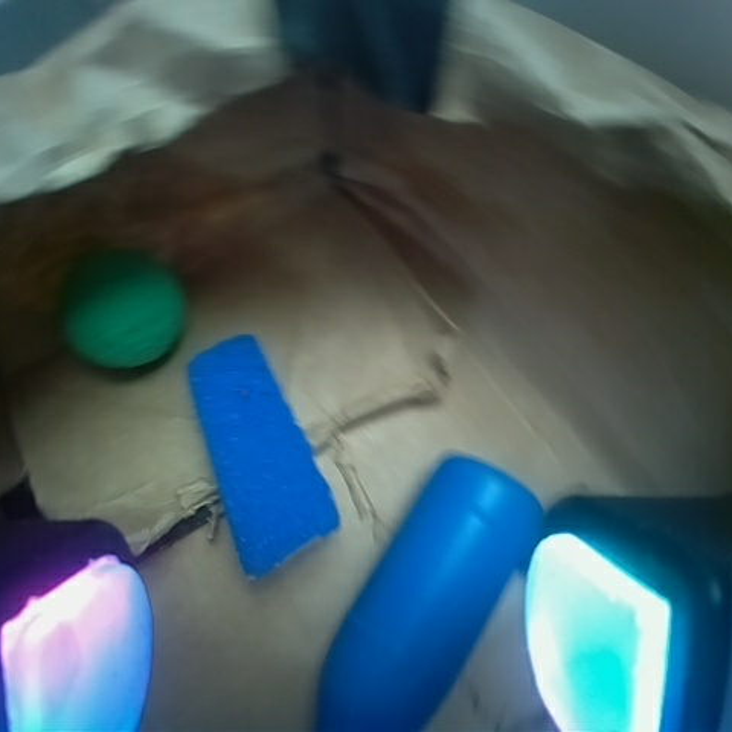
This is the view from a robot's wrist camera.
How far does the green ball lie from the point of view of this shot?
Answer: 6.1 in
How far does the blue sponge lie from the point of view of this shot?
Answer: 5.3 in
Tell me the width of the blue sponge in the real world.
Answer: 1.1 in
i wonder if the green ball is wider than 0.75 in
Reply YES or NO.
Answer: YES
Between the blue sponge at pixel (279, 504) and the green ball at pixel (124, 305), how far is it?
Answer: 3.0 in
